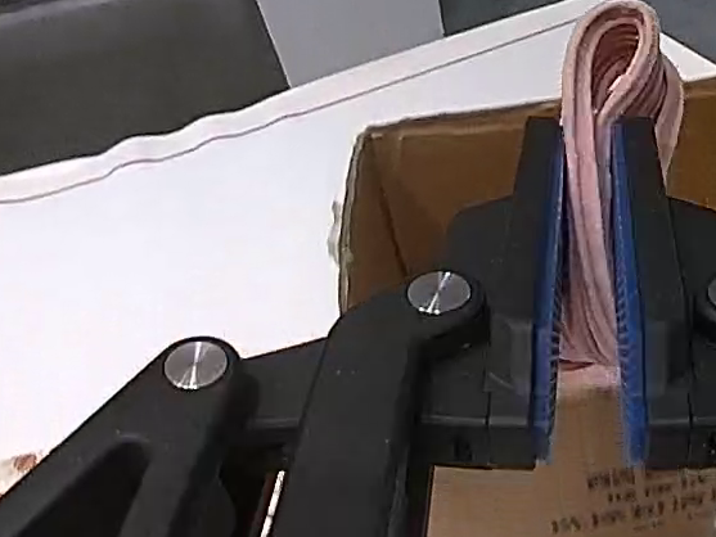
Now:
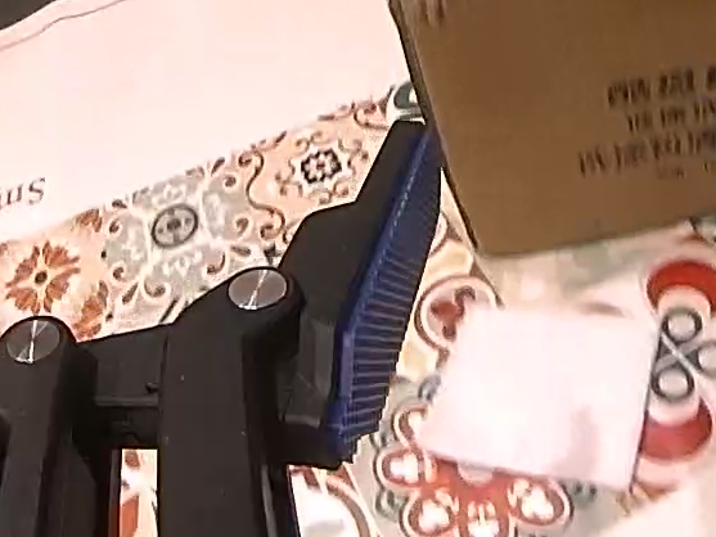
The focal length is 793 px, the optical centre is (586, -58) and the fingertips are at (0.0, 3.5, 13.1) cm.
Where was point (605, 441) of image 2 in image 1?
out of view
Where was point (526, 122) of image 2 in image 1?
[494, 499]
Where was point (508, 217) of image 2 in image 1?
out of view
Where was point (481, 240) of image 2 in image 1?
out of view
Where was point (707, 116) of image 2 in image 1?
[695, 485]
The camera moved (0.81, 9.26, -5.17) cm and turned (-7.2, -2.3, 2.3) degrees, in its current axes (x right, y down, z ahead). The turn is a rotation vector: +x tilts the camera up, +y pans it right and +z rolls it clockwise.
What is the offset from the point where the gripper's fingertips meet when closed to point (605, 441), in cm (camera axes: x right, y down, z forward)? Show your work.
Same point in image 1: out of view, so can't triangulate
Depth ≈ 25.0 cm
Right of the camera ≈ 0.7 cm
Down from the camera ≈ 18.4 cm
Offset = (right, down, depth) − fingertips = (0.7, 18.4, 25.0) − (0.0, 3.5, 13.1) = (0.7, 14.9, 11.9) cm
Between the fingers? no
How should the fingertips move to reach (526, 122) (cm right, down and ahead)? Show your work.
Same point in image 1: (494, 499)
Lens distortion: too large to triangulate
Depth ≈ 29.0 cm
Right of the camera = (x − centre x) × depth / focal length = (526 − 586) × 29.0 / 793 = -2.2 cm
Down from the camera = (y − centre y) × depth / focal length = (122 − (-58)) × 29.0 / 793 = 6.6 cm
Offset = (right, down, depth) − fingertips = (-2.2, 6.6, 29.0) − (0.0, 3.5, 13.1) = (-2.2, 3.1, 15.9) cm
Between the fingers? no
